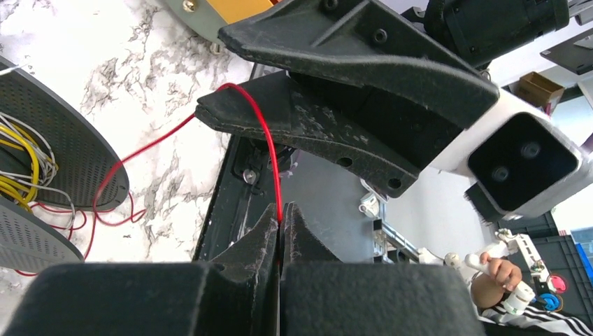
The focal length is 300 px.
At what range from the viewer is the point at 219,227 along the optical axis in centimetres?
47.1

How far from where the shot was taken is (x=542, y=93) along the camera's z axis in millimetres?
2281

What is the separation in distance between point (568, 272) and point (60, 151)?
2320 mm

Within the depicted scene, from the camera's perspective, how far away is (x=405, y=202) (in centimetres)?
260.8

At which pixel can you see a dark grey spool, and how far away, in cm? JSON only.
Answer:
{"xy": [70, 157], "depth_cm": 22.5}

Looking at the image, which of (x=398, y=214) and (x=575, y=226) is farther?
(x=398, y=214)

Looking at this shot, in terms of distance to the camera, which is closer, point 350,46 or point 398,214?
point 350,46

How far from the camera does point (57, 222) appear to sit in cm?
31.6

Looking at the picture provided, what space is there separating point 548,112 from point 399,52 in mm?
2947

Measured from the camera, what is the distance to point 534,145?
148 mm

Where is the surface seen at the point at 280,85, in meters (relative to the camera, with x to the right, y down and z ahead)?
(-0.010, -0.047, 0.166)

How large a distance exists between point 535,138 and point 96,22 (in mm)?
515

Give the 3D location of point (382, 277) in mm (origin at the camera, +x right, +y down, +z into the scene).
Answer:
(9, 12, 33)

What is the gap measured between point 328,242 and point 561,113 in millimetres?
2811

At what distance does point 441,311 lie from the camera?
0.03 metres

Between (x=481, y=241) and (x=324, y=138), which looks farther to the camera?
(x=481, y=241)

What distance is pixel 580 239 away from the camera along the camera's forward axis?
5.760 ft

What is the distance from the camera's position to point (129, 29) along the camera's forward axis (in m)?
0.45
